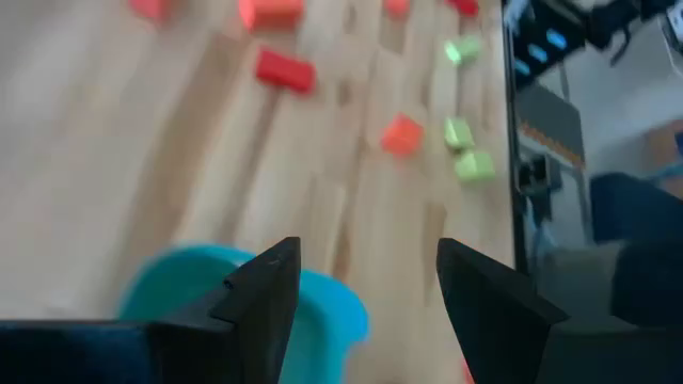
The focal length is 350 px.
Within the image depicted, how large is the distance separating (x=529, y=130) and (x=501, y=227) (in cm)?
188.5

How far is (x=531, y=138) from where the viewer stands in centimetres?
200.2

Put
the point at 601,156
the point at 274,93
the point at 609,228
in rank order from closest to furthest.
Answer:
the point at 274,93 → the point at 609,228 → the point at 601,156

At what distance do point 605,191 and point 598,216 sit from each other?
0.089 metres

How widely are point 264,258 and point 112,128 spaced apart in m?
0.261

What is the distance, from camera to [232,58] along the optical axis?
345 millimetres

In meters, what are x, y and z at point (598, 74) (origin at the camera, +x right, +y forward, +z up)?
(1.974, 2.654, 0.941)

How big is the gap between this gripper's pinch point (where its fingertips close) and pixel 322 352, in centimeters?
19.6

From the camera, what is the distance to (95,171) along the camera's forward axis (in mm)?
261

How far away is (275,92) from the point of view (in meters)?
0.353

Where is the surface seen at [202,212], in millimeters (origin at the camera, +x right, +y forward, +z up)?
(-116, 283, -14)

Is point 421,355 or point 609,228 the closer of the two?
point 421,355

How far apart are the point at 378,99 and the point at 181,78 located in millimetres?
211

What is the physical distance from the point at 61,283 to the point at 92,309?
0.027 metres

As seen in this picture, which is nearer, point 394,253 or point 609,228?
point 394,253

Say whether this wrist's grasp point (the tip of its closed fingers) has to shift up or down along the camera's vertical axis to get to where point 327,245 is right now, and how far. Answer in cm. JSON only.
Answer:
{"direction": "down", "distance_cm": 2.8}

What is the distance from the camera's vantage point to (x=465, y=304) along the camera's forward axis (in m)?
0.087

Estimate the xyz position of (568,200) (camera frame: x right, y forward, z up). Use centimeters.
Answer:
(126.6, 193.5, -2.7)

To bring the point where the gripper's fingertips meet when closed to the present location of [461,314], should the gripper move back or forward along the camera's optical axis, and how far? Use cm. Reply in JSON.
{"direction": "back", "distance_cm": 2.0}

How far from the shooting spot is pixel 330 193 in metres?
0.339

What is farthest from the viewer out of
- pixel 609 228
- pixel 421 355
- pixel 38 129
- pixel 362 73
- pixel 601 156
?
pixel 601 156

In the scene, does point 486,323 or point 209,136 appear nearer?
point 486,323

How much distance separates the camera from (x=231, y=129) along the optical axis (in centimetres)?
31.8

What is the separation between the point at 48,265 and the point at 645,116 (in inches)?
138.89

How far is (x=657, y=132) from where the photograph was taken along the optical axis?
245.9 cm

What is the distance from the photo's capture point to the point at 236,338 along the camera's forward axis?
57 mm

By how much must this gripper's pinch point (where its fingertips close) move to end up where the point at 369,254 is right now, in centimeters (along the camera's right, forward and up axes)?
(1.5, 22.5, -3.8)
